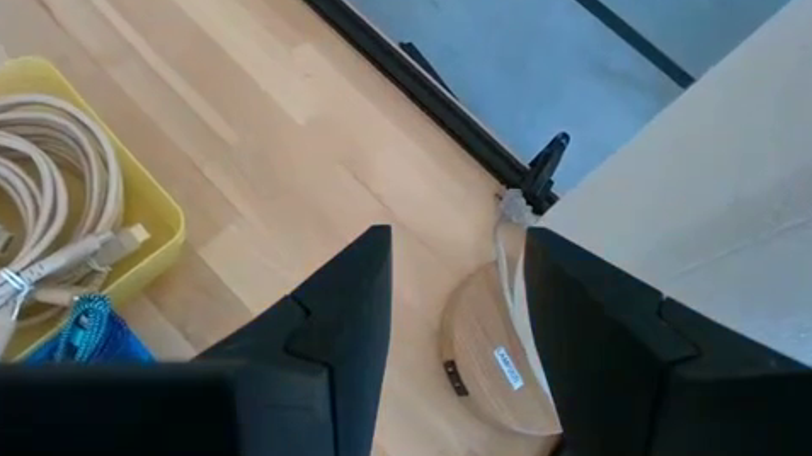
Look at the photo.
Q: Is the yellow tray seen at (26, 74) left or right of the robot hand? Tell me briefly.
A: That's left.
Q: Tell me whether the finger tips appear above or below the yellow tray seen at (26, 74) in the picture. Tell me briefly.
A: In the picture, the finger tips are below the yellow tray seen at (26, 74).
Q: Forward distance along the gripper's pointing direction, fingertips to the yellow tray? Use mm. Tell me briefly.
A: 310 millimeters.
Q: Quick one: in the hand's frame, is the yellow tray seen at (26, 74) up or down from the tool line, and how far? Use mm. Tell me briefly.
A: It's 32 millimeters down in the gripper's frame.
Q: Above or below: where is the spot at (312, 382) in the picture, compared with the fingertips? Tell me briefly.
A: The spot at (312, 382) appears below the fingertips in the picture.
